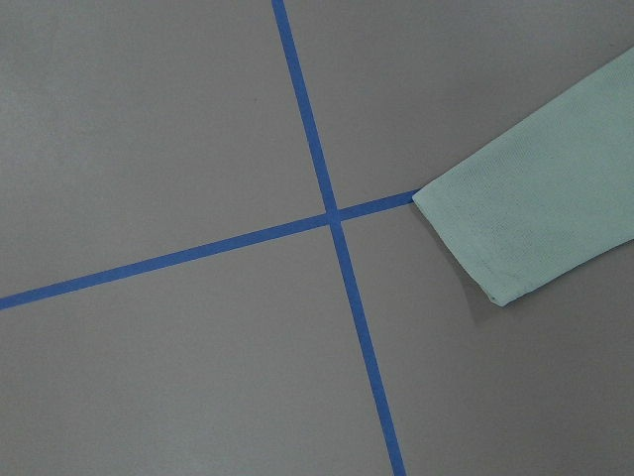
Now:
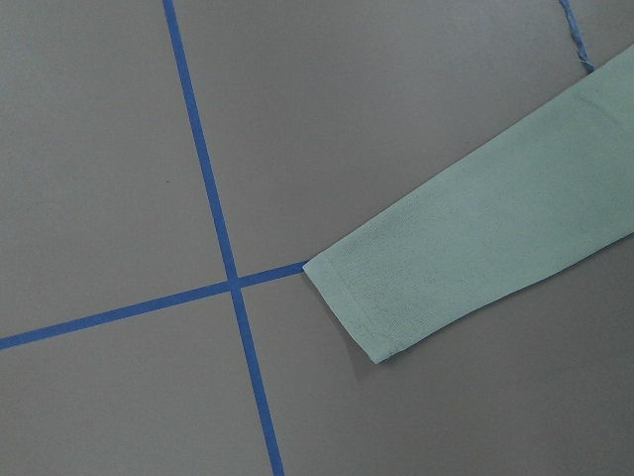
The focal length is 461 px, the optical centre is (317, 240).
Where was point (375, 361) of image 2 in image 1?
[500, 303]
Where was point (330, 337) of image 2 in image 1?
[444, 277]
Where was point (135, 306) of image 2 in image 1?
[225, 242]
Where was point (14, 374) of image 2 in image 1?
[99, 314]
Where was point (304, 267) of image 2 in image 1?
[414, 197]
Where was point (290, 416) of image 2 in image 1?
[399, 362]
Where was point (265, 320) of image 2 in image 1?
[370, 257]
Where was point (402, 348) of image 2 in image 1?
[530, 289]
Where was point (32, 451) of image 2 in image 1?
[122, 395]
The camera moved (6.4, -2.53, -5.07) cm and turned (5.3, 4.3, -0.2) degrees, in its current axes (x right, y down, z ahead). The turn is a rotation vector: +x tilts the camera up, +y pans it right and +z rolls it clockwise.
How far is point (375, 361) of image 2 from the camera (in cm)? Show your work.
In image 1: (500, 303)
Lens distortion: small
With the camera's turn undone = (500, 303) rotated by (-5.3, -4.3, 0.2) degrees = (463, 345)
Disparity in x = 463 - 375 = 88 px
Pixels from centre = 463 - 317 = 146 px
Depth = (focal length * move right - pixels from centre * move ahead) / disparity = (461 * 6.4 - 146 * (-5.07)) / 88 = (2950.4 - (-740.22)) / 88 = 3690.62 / 88 = 41.9 cm
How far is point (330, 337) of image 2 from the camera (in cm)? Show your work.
In image 1: (444, 277)
Lens distortion: small
With the camera's turn undone = (444, 277) rotated by (-5.3, -4.3, 0.2) degrees = (408, 320)
Disparity in x = 408 - 330 = 78 px
Pixels from centre = 408 - 317 = 91 px
Depth = (focal length * move right - pixels from centre * move ahead) / disparity = (461 * 6.4 - 91 * (-5.07)) / 78 = (2950.4 - (-461.37)) / 78 = 3411.77 / 78 = 43.7 cm
